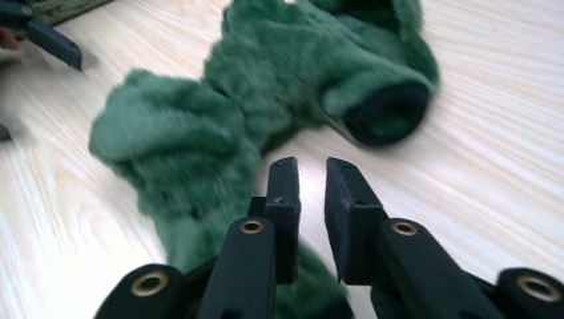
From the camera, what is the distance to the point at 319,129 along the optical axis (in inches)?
7.67

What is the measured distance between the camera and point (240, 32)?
0.186 metres

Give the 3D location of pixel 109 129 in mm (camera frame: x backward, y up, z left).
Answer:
(-145, 15, 87)

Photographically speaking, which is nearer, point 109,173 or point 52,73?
point 109,173

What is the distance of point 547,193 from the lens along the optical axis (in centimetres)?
15.8

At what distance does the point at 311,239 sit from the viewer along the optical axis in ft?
0.505

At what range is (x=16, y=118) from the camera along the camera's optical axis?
22.7cm

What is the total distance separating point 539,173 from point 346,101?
12.1cm

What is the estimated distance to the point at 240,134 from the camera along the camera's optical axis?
0.164 m

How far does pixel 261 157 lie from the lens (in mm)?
186

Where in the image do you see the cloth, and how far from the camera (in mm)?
(266, 85), 166 mm

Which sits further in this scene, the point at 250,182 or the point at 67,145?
the point at 67,145

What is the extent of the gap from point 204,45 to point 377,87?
17.6cm

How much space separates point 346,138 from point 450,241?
8.2cm

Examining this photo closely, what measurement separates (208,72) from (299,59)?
0.055 metres

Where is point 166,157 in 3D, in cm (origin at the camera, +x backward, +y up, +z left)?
(-14.4, 0.1, 5.7)

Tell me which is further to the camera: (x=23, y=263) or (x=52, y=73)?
(x=52, y=73)

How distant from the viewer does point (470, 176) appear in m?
0.167
